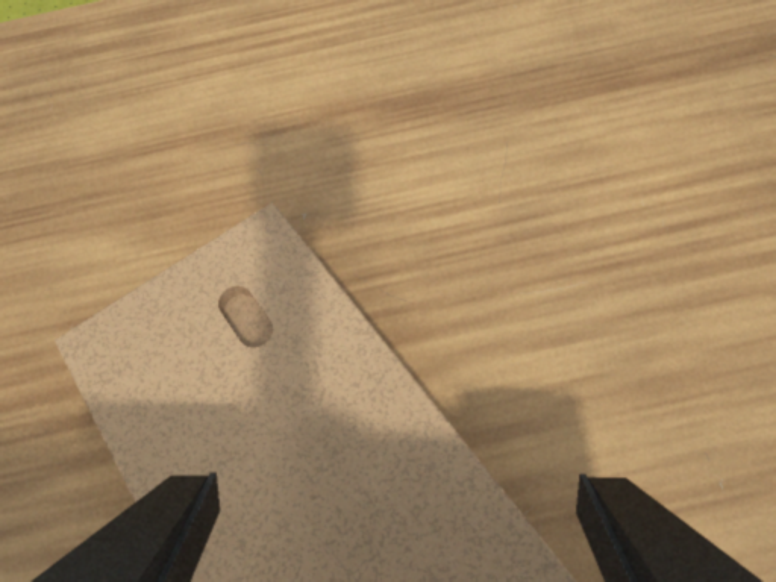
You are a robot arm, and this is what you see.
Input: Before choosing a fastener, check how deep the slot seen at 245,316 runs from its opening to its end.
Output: 0.5 centimeters.
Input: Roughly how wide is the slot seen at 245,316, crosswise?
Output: 0.9 centimeters.
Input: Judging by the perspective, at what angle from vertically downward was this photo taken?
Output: 28 deg.
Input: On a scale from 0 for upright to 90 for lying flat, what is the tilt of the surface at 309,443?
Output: 90 deg.
